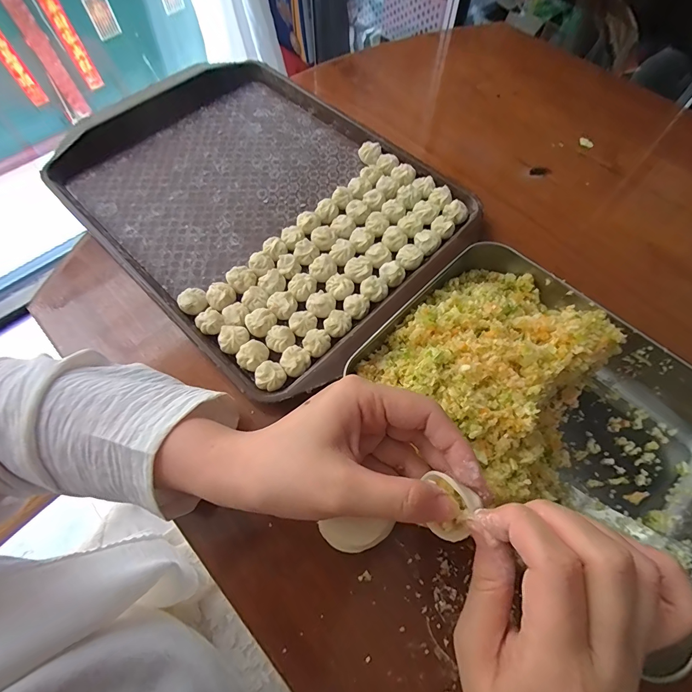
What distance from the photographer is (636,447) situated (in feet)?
0.931

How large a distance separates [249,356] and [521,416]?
0.671 ft

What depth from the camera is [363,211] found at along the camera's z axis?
36.4 cm

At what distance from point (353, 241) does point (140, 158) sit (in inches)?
10.98

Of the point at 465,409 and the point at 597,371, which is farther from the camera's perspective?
the point at 597,371

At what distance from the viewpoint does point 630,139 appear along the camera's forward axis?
1.490 ft

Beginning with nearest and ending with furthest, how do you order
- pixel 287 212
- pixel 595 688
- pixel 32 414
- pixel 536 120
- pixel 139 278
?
pixel 595 688 → pixel 32 414 → pixel 139 278 → pixel 287 212 → pixel 536 120

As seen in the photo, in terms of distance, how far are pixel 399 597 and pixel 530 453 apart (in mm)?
130

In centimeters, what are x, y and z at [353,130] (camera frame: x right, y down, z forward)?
(0.9, -25.2, 42.4)

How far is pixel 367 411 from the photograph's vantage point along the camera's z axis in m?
0.191

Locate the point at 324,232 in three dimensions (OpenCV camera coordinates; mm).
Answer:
(-21, -109, 350)

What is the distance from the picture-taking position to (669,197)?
0.405 meters

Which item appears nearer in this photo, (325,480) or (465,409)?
(325,480)

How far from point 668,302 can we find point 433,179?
0.263 meters

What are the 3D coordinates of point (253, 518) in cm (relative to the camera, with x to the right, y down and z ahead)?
(-6.8, 12.7, 26.6)

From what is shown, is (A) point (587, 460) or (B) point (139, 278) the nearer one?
(A) point (587, 460)

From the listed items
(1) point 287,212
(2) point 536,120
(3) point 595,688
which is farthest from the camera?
(2) point 536,120

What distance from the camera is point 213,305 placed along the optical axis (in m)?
0.320

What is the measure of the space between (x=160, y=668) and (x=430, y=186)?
0.483 meters

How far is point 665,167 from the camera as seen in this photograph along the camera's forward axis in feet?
1.397

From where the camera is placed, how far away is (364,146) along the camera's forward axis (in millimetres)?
410

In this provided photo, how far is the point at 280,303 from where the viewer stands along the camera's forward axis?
0.316m
